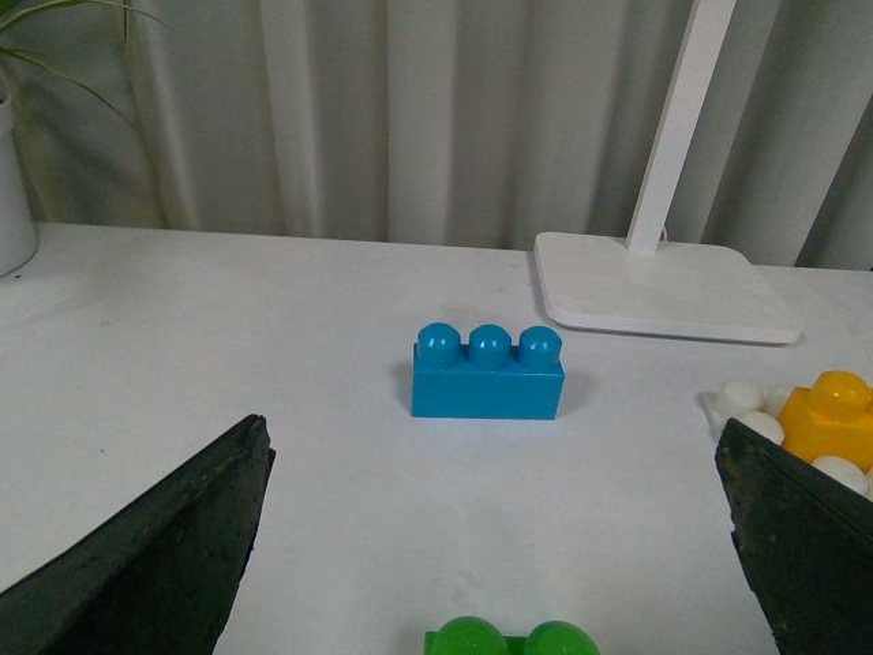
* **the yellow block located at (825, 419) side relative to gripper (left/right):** right
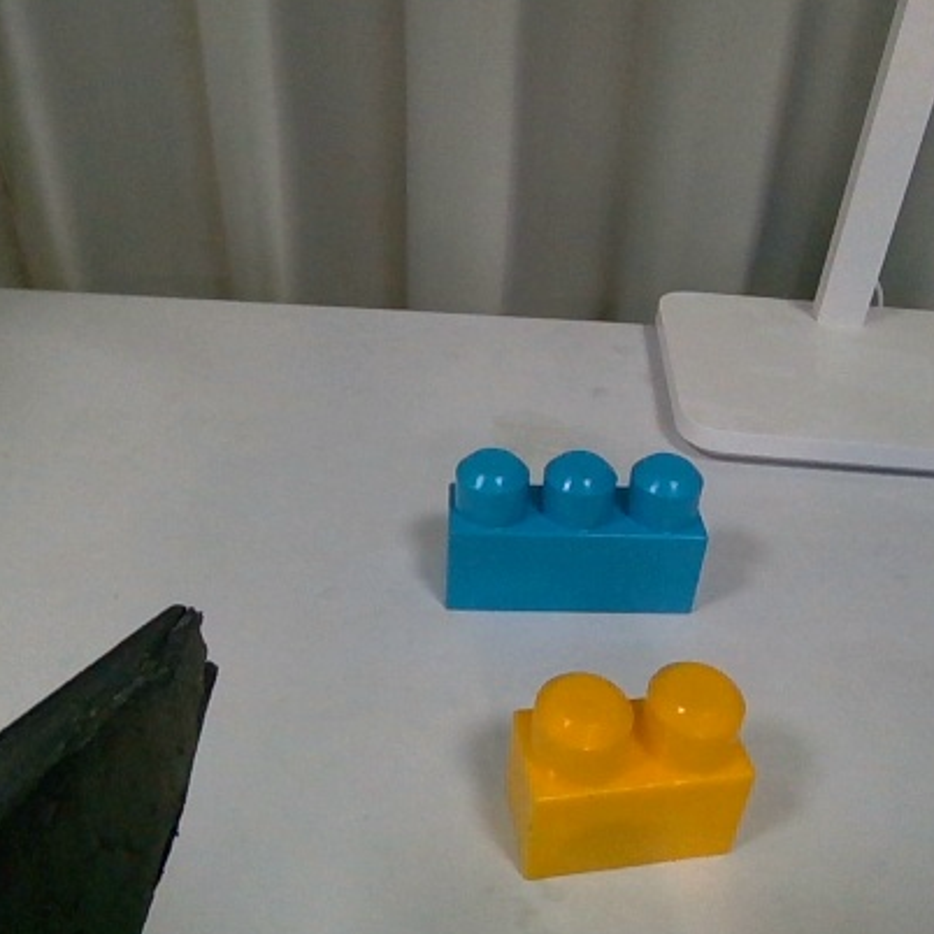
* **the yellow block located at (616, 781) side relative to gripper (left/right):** right
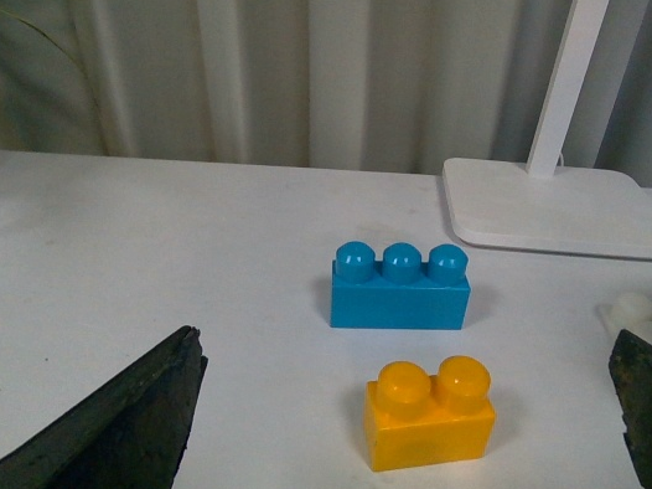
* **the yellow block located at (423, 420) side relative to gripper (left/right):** right
